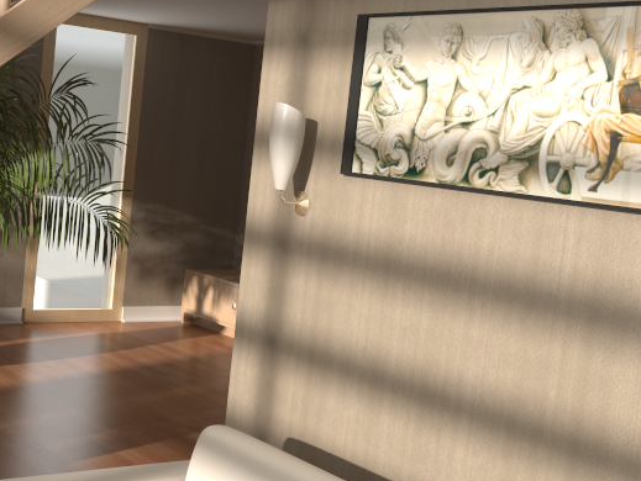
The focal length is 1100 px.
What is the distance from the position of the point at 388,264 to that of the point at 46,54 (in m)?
5.49

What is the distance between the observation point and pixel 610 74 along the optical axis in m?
2.70

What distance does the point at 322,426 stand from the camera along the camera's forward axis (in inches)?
136

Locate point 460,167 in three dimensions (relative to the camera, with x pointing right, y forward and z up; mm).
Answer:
(376, 3044, 200)

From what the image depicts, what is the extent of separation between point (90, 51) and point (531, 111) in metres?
6.02

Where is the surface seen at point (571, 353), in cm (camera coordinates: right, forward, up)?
(61, 278, -28)

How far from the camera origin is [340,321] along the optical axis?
134 inches

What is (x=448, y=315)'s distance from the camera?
10.1 ft

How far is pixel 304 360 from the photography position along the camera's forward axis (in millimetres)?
3539

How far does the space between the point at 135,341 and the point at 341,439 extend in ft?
16.0

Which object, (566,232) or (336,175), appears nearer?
(566,232)

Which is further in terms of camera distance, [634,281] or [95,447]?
[95,447]

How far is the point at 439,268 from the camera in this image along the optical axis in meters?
3.11

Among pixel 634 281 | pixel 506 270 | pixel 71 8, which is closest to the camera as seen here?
pixel 634 281

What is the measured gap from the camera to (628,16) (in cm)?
267

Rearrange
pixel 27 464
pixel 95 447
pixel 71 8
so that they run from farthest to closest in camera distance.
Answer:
pixel 95 447 → pixel 27 464 → pixel 71 8

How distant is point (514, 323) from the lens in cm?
291

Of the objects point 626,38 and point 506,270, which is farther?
point 506,270

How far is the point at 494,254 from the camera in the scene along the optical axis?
117 inches

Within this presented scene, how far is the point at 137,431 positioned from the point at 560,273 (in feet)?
11.2

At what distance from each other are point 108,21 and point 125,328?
94.5 inches

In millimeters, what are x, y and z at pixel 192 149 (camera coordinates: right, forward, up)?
(-1064, 9023, 753)

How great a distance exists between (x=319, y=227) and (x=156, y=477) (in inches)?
36.9
